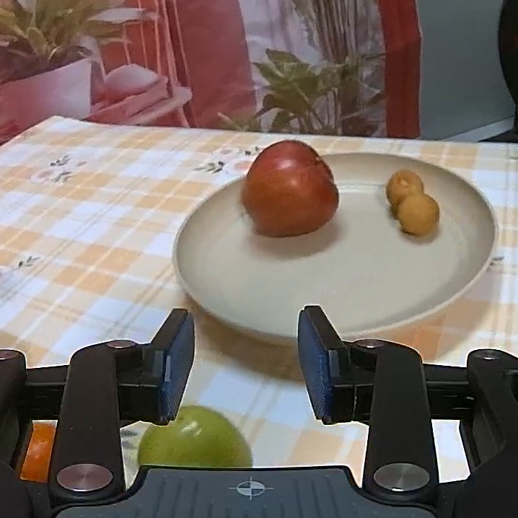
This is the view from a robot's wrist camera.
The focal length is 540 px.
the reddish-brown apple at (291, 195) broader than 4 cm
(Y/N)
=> Y
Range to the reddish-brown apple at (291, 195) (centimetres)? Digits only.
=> 32.9
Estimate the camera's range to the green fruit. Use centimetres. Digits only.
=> 18.3
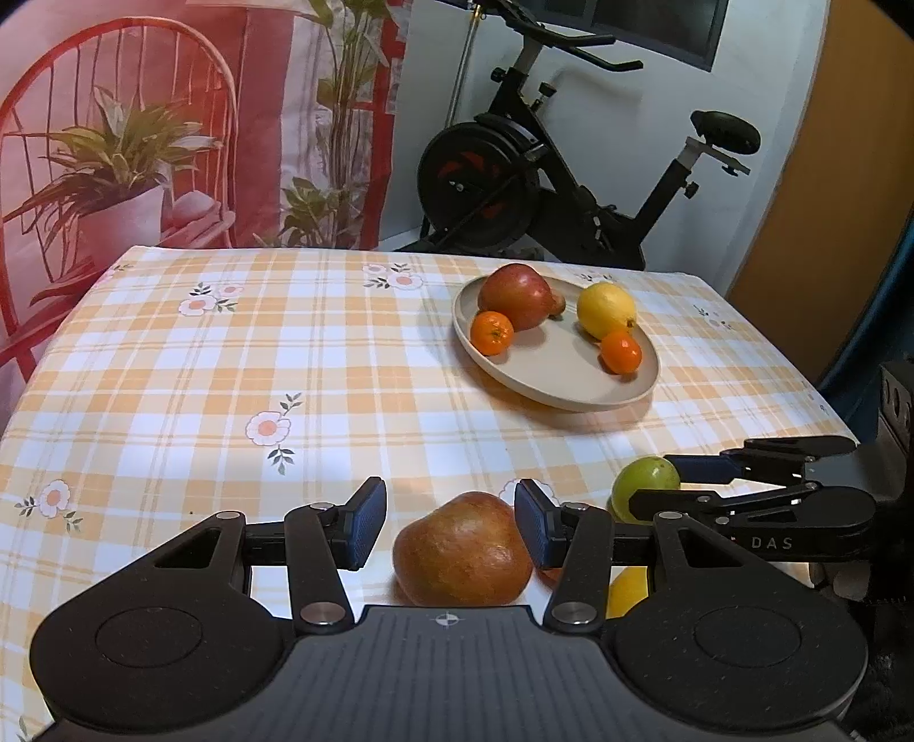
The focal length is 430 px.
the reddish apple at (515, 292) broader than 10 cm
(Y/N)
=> N
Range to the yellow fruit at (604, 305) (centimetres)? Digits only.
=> 37.6
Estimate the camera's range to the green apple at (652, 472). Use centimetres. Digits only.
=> 23.8
